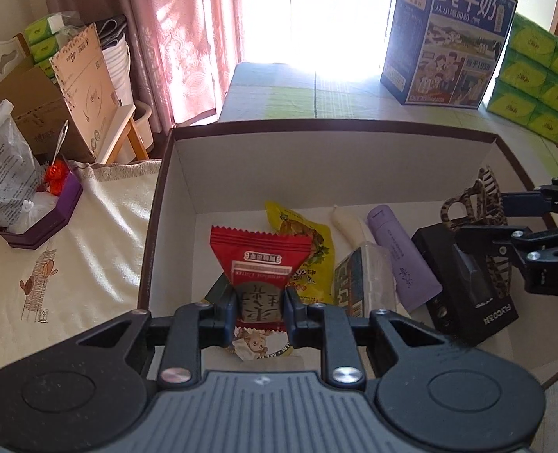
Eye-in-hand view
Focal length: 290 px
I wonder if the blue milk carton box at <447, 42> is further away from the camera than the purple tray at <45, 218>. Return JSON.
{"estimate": false}
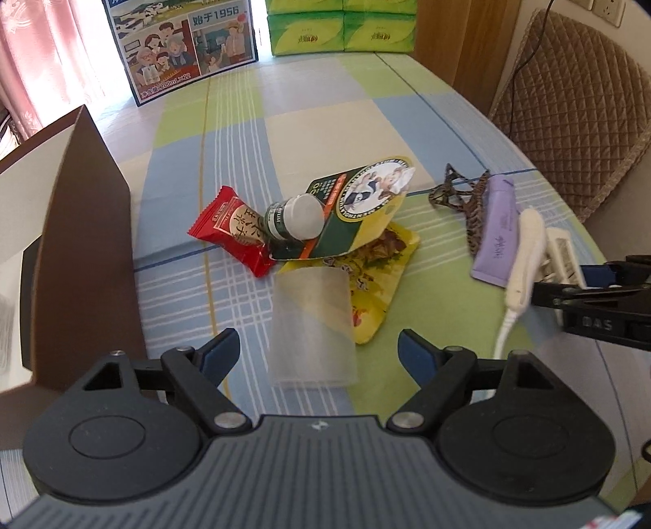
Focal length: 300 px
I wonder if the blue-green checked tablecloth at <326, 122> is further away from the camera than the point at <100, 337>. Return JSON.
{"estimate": true}
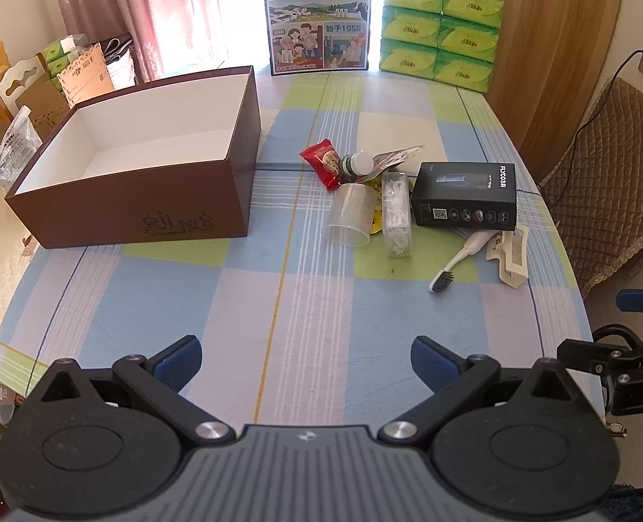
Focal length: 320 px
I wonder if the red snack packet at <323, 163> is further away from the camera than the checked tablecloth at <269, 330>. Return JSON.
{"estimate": true}
